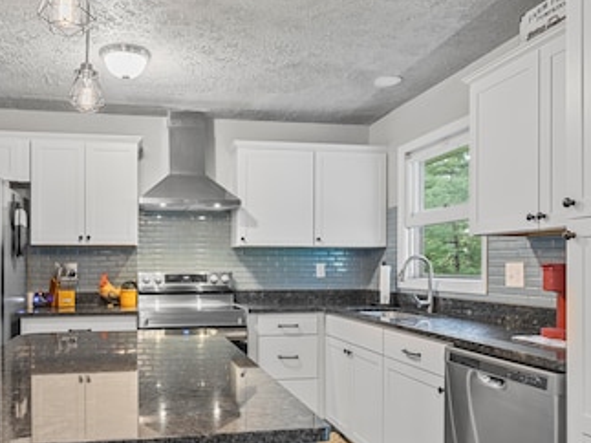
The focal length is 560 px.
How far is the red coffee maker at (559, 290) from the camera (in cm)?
234.7
